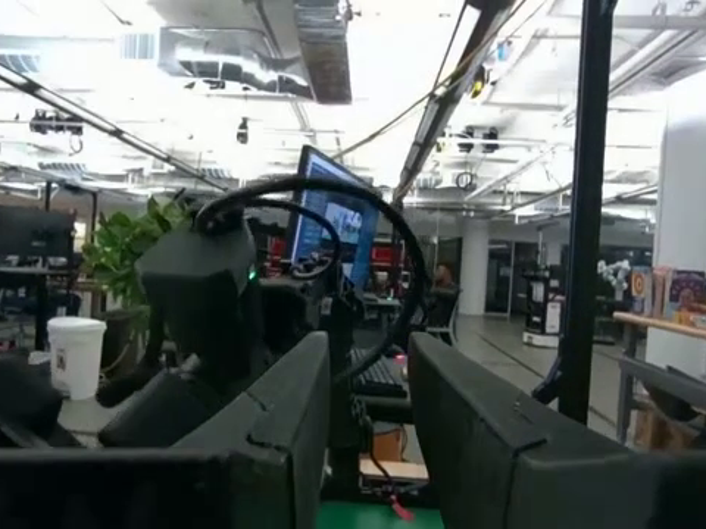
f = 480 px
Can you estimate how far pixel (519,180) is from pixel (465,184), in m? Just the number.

0.616

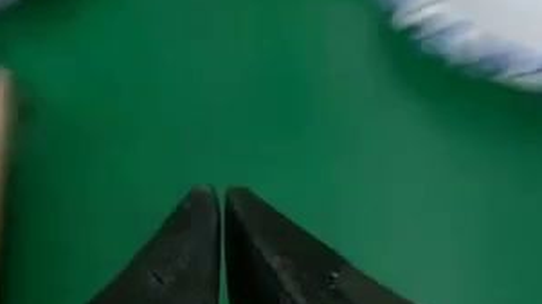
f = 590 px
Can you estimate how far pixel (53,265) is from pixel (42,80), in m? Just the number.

0.132

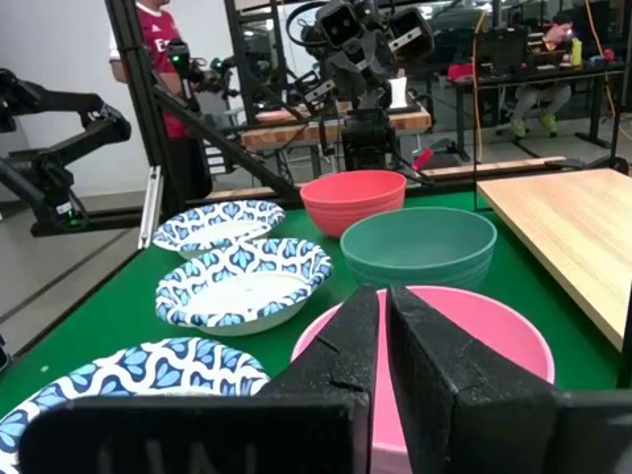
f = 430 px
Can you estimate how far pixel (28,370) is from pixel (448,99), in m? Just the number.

4.574

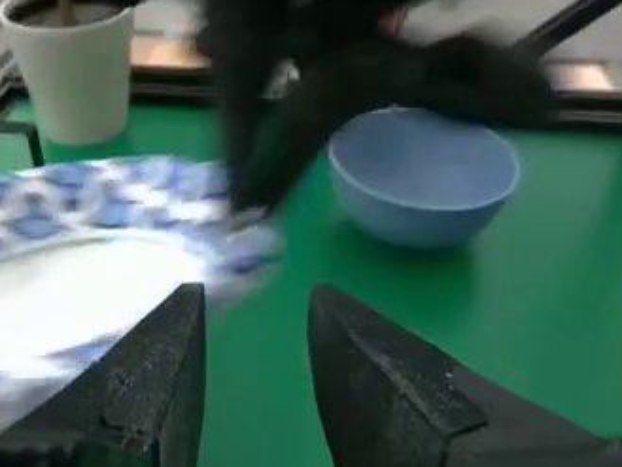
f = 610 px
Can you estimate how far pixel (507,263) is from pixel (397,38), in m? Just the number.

0.348

